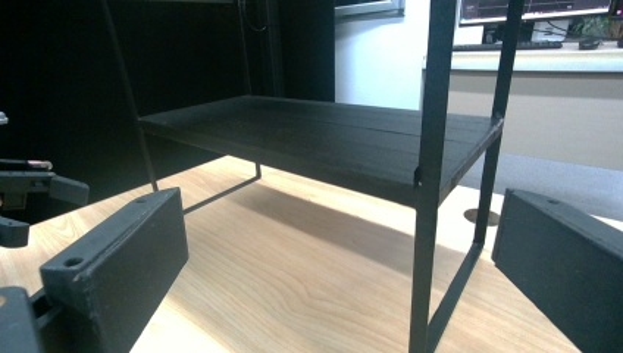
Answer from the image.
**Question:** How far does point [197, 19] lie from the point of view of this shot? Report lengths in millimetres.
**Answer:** 1340 mm

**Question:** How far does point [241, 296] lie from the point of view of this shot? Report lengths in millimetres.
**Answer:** 324 mm

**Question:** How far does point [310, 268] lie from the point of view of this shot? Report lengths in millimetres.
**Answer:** 357 mm

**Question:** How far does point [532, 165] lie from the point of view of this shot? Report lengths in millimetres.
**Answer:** 1383 mm

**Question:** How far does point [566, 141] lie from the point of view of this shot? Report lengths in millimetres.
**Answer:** 1247 mm

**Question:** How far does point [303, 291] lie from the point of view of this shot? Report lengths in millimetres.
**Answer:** 325 mm

